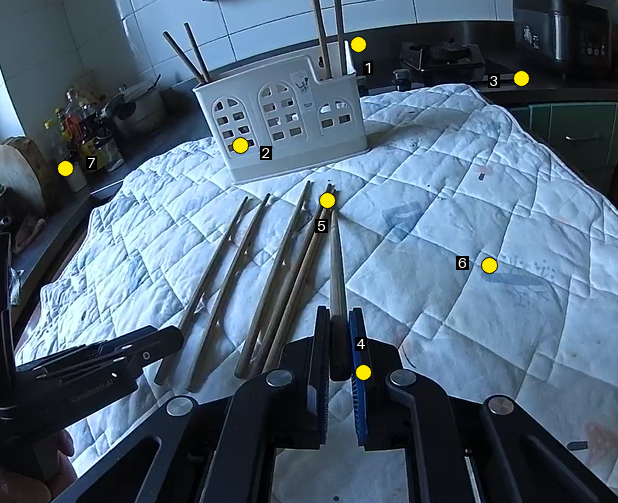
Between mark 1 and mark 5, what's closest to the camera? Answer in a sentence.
That's mark 5.
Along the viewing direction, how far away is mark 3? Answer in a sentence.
The camera is 578 mm from mark 3.
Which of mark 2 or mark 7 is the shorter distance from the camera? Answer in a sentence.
It's mark 2.
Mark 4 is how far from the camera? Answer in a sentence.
That's 83 mm.
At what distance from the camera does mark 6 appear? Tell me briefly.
217 mm from the camera.
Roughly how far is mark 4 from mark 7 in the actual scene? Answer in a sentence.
My estimate is 1062 mm.
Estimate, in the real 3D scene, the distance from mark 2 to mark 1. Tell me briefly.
Just about 818 mm.
